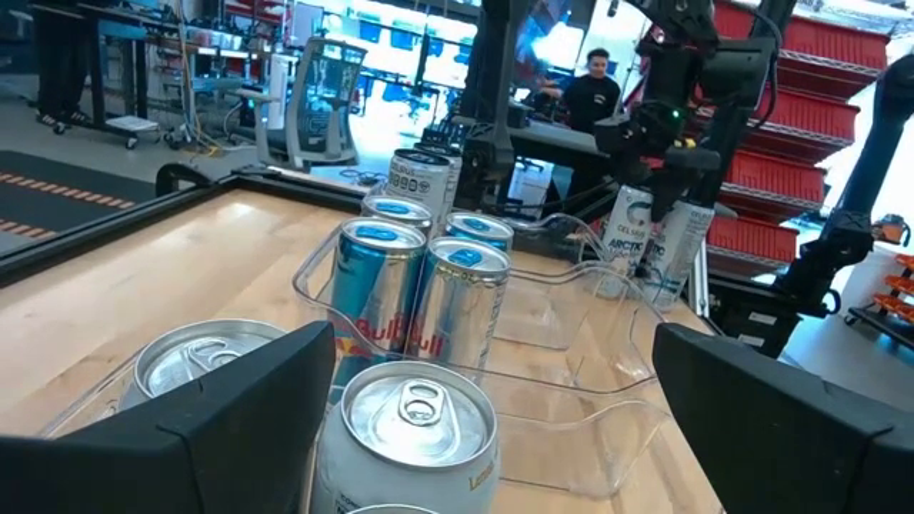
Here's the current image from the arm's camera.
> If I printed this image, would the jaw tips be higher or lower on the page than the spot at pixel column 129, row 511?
higher
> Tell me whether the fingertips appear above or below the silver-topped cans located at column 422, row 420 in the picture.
above
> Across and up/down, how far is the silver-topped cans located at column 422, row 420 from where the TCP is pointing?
24 millimetres to the left / 52 millimetres down
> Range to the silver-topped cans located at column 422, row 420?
161 millimetres
